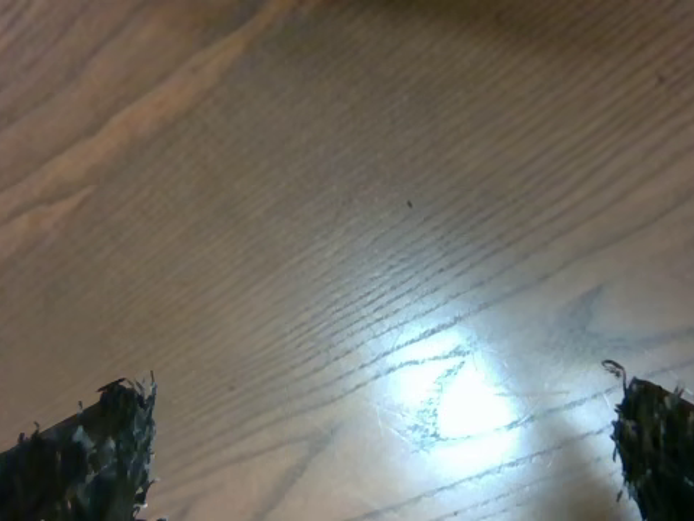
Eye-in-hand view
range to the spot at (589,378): 23.2 cm
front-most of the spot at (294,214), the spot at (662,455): The spot at (662,455)
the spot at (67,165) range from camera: 25.0 cm
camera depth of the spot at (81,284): 26.9 cm
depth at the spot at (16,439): 30.9 cm
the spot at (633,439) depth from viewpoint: 8.7 cm
